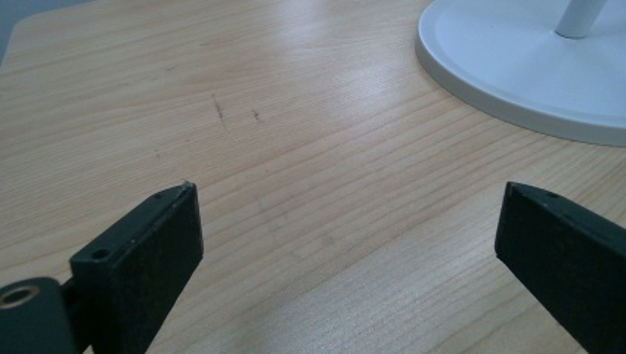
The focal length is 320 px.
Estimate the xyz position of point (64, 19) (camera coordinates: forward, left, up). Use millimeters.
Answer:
(333, 261, 165)

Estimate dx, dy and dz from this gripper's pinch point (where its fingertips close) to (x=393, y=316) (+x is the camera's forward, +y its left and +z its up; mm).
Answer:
(7, -21, -45)

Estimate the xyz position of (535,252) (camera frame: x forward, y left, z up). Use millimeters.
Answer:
(78, -54, -19)

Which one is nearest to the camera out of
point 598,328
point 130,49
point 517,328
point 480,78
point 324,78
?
point 598,328

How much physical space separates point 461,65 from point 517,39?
0.057 meters

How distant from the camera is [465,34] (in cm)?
23.3

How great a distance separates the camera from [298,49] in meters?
0.258

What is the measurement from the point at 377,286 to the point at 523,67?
173mm

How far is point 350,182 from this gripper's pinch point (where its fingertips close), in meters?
0.052

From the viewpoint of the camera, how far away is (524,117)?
0.178 metres

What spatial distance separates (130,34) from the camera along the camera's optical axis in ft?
0.982

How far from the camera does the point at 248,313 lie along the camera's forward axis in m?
0.125

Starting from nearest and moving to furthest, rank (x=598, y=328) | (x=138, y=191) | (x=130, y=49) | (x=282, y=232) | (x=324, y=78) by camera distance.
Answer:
(x=598, y=328)
(x=282, y=232)
(x=138, y=191)
(x=324, y=78)
(x=130, y=49)

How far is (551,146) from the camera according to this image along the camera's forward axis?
17.0 cm

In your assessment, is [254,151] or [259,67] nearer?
[254,151]

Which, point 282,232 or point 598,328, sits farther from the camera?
point 282,232

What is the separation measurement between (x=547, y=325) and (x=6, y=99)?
1.170 feet

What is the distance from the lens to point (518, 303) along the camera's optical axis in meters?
0.120

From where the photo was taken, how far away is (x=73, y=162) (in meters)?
0.189

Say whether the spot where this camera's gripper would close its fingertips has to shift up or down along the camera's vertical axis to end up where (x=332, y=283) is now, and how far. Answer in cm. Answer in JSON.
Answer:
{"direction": "down", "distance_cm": 3.6}

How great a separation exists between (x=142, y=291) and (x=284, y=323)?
2.68 inches

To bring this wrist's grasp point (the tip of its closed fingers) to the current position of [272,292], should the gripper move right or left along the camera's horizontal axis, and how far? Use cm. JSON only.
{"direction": "left", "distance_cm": 2.6}

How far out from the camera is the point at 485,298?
0.122 metres

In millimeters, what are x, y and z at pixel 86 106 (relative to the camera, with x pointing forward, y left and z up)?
(227, 162, 50)

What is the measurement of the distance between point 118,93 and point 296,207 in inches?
6.84

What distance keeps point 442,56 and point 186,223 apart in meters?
0.198

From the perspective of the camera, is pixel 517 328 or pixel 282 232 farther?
pixel 282 232
